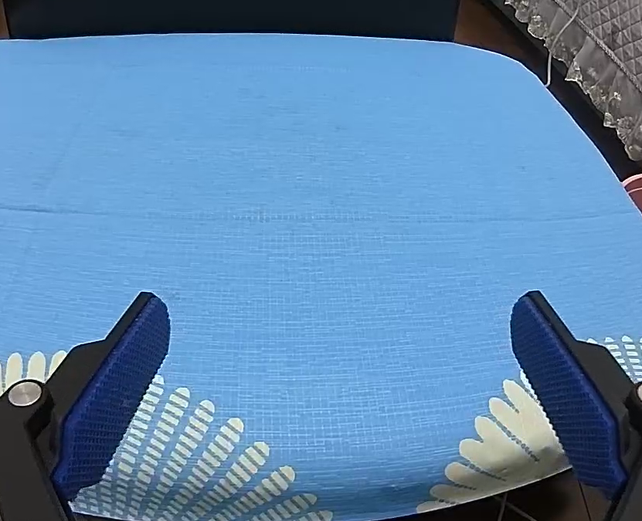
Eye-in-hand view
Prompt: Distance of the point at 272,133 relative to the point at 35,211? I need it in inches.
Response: Best guess: 7.8 inches.

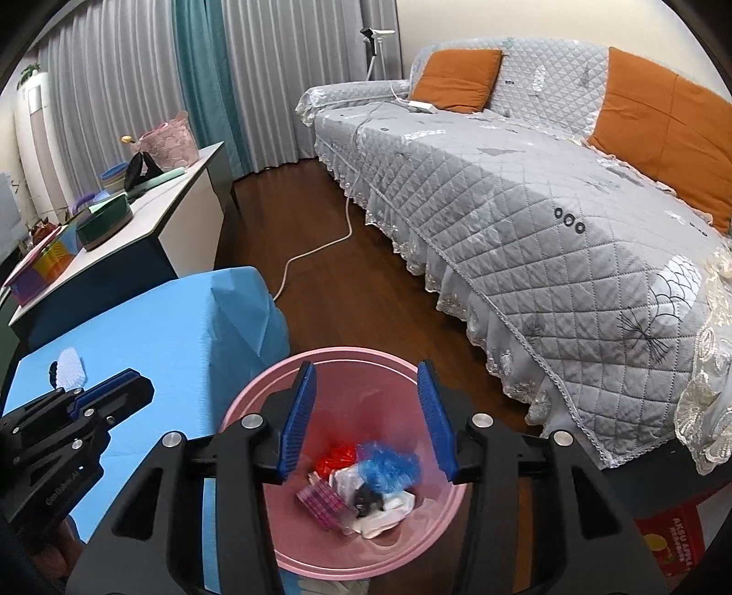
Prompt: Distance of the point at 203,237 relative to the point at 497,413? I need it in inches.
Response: Best guess: 31.9 inches.

